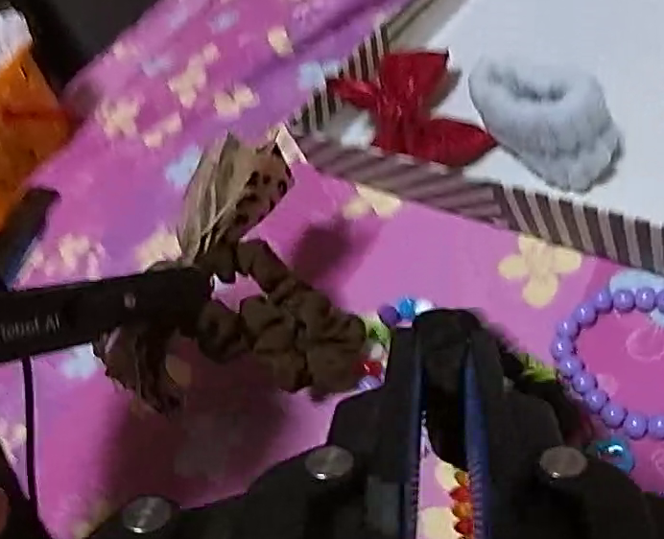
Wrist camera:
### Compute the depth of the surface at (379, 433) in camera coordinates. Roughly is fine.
4 inches

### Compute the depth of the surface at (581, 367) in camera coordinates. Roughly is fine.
8 inches

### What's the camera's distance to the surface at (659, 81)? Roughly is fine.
11 inches

